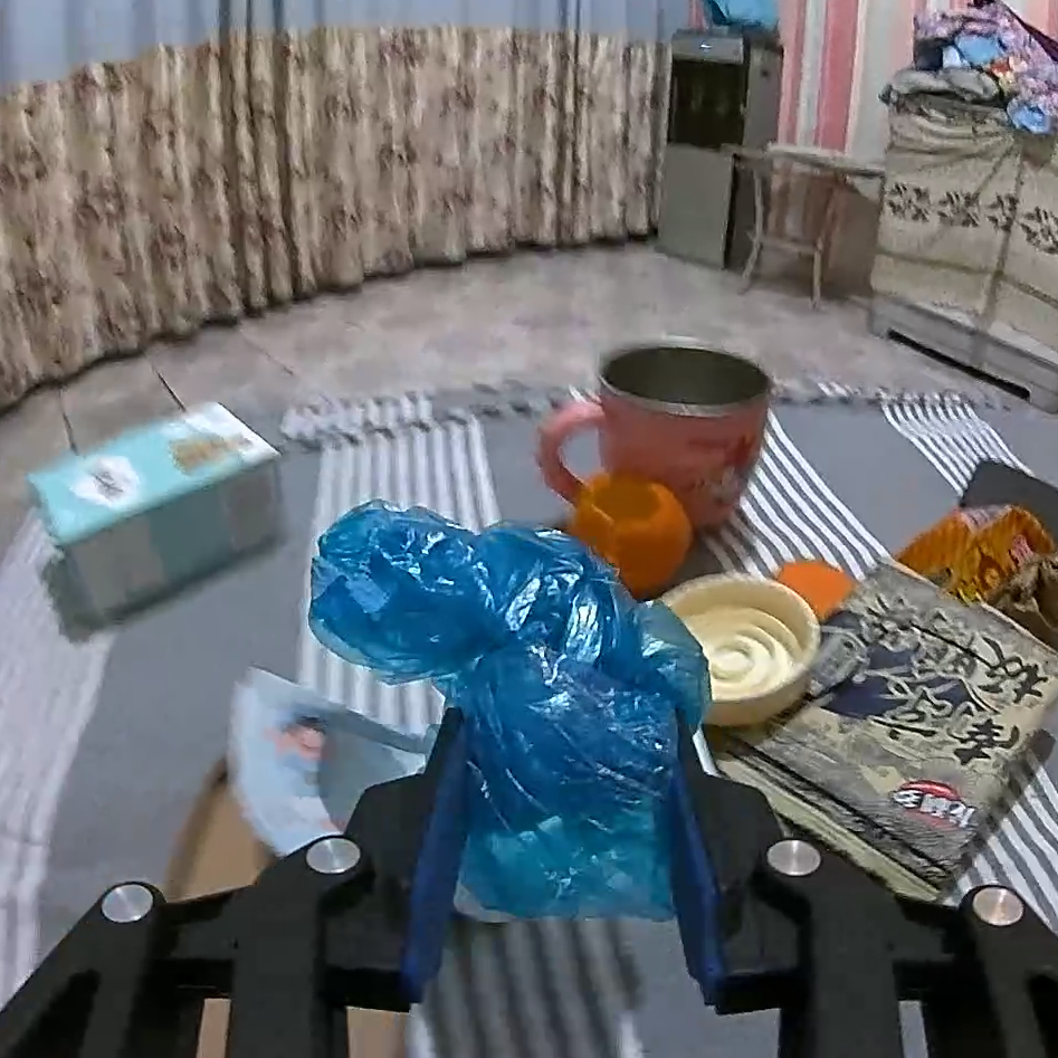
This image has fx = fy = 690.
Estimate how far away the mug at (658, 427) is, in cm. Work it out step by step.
Actual span: about 8.4 cm
Opposite edges: (566, 404), (759, 453)
Apparent span = sqrt((759 - 566)^2 + (453 - 404)^2) = 199 px
Depth = focal length * actual span / apparent span = 690 * 8.4 / 199 = 29.1 cm
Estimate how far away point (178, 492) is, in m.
0.255
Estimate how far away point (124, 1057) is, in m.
0.041
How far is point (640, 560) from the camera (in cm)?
26.4
